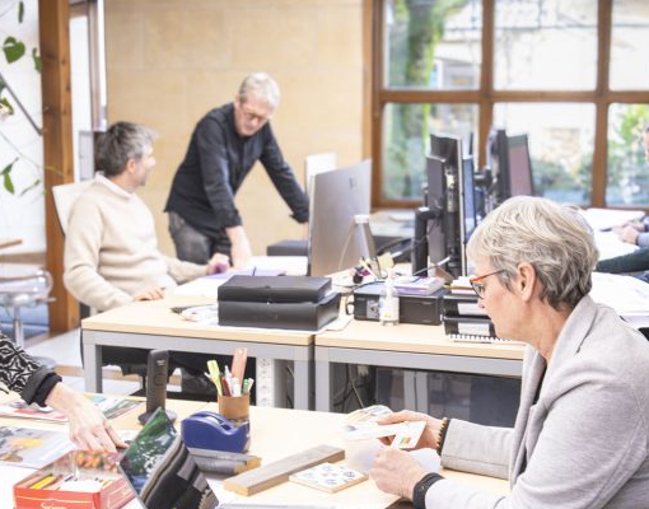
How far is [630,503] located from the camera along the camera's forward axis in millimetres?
1605

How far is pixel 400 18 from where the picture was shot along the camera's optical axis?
6.59 meters

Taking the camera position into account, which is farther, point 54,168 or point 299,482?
point 54,168

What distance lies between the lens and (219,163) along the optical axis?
4656 mm

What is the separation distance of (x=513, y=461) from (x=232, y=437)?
1.91 feet

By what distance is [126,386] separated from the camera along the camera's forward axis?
5.15 meters

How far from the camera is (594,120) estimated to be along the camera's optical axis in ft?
21.0

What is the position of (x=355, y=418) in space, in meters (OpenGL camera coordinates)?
(0.07, -0.37, -2.32)

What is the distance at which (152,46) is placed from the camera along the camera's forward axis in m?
6.63

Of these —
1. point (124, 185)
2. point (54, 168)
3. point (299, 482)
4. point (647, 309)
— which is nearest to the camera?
point (299, 482)

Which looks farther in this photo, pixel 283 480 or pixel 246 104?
pixel 246 104

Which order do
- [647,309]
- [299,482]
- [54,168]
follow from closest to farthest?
1. [299,482]
2. [647,309]
3. [54,168]

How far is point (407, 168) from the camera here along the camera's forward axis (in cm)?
669

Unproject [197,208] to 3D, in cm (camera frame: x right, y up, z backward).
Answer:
(-60, 22, -486)

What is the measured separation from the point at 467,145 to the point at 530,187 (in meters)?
0.41

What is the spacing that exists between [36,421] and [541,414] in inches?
47.4

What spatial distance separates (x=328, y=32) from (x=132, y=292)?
2.89m

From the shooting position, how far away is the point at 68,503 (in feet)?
5.81

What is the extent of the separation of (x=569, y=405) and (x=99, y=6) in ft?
20.1

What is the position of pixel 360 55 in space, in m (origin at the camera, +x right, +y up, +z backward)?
(0.22, 1.22, -6.32)

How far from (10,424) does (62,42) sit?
4071 mm

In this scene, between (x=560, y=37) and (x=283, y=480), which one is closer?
(x=283, y=480)

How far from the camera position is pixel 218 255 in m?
4.38
